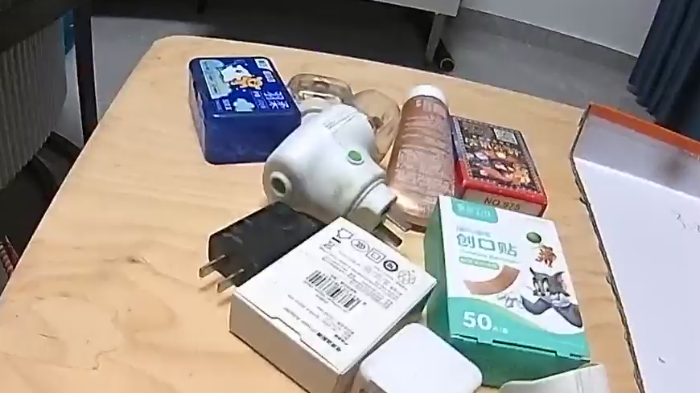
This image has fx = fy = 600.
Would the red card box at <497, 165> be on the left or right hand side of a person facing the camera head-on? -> left
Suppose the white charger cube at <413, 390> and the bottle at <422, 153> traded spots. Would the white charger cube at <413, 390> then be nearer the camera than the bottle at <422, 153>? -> no
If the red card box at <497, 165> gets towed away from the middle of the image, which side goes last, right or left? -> left
